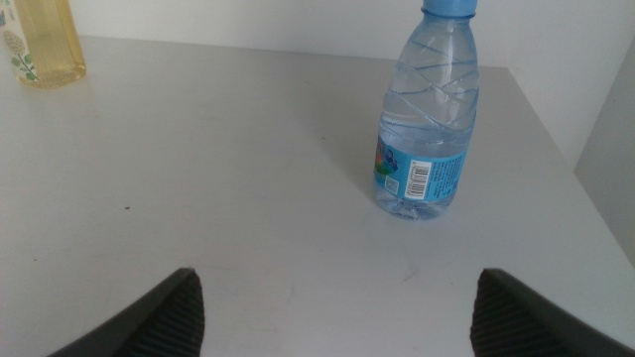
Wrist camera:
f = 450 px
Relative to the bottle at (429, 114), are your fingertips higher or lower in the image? Lower.
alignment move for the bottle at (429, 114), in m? Right: 0.065 meters, then up: 0.013 meters.
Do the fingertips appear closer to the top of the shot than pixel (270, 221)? No.
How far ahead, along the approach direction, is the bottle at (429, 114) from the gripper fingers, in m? 0.183 meters.
